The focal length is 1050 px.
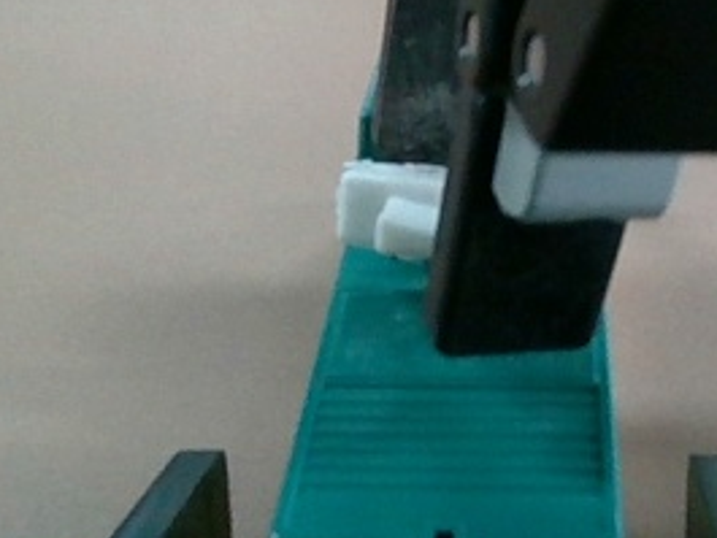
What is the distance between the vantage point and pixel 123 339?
212 mm

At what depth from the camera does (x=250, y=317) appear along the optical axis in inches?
8.41

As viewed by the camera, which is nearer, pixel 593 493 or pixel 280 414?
pixel 593 493

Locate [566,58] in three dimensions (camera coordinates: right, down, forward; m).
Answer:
(0.019, -0.020, 0.095)

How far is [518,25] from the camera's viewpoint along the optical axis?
113mm

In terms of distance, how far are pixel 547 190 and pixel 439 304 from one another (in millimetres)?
32

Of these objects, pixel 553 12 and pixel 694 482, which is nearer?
pixel 553 12

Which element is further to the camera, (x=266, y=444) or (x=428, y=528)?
(x=266, y=444)

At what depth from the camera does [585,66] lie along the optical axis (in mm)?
93

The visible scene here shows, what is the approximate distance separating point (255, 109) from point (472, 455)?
166 mm

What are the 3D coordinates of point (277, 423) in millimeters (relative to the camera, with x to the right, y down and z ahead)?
(-13, 26, 189)

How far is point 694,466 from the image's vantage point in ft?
0.480

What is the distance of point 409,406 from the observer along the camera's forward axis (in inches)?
5.77

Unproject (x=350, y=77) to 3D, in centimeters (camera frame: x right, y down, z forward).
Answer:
(-0.2, -5.4, 29.6)

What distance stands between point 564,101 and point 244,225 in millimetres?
150

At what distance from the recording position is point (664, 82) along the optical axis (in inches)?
3.67

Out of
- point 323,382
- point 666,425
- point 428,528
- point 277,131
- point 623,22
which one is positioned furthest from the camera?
point 277,131

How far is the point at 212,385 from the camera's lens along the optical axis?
0.199 meters

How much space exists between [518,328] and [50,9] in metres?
0.259

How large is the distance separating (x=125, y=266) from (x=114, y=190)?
32mm

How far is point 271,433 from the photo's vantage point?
0.188m

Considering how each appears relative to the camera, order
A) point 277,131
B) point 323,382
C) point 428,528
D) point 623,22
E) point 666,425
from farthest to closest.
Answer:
point 277,131, point 666,425, point 323,382, point 428,528, point 623,22

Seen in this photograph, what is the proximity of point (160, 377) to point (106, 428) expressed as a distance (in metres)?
0.014
